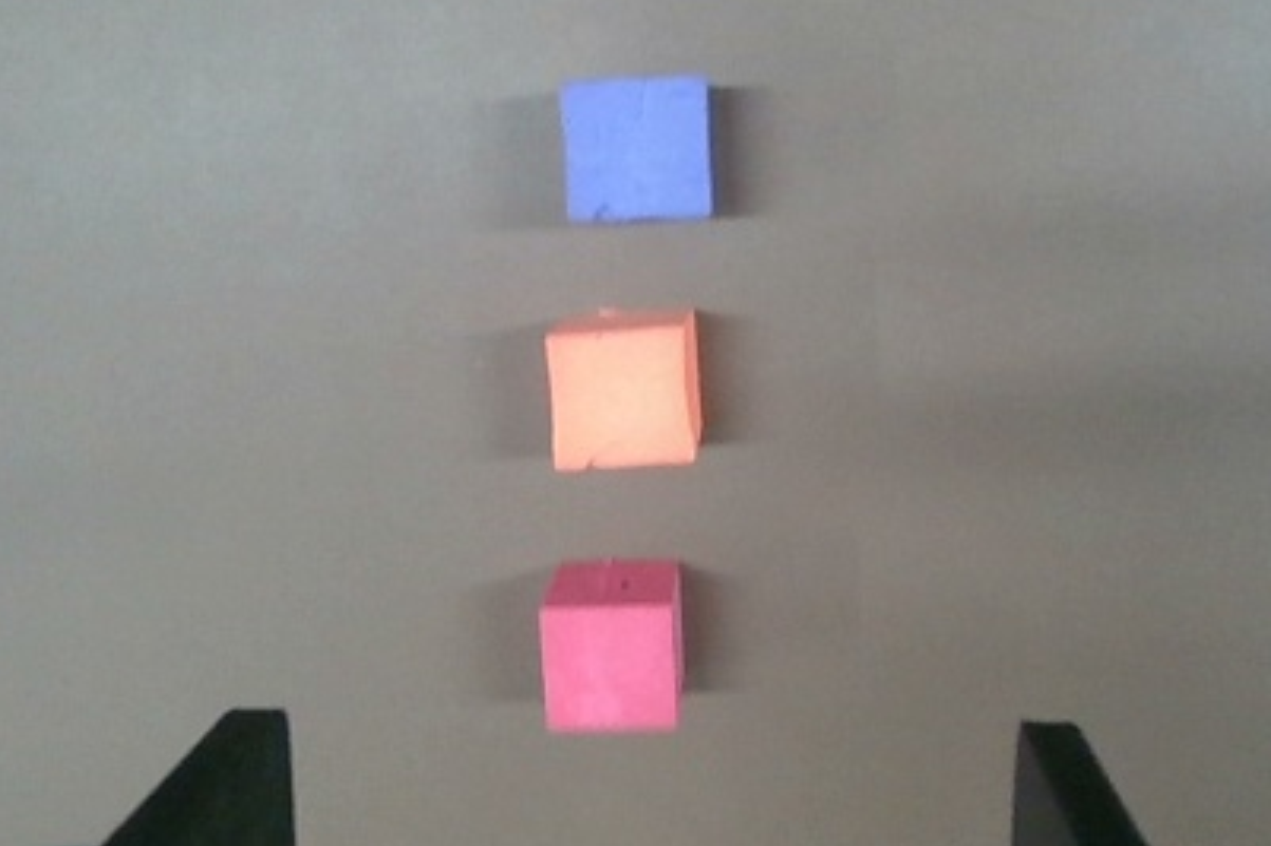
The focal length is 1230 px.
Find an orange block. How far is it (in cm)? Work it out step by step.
Location: (622, 391)
Endpoints: (549, 395), (701, 385)
Apparent size = √((701 - 549)² + (395 - 385)²) = 152 px
Real size ≈ 6.6 cm
Distance = focal length × real size / apparent size = 1230 × 6.6 / 152 = 53.4 cm
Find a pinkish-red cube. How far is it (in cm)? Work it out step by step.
Location: (613, 647)
Endpoints: (611, 562), (611, 733)
Apparent size = 733 - 562 = 171 px
Real size ≈ 7.8 cm
Distance = focal length × real size / apparent size = 1230 × 7.8 / 171 = 56.1 cm
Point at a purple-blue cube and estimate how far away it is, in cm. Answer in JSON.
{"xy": [635, 153], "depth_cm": 51.5}
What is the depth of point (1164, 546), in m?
0.601
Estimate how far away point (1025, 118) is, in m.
0.571
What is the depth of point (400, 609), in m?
0.606
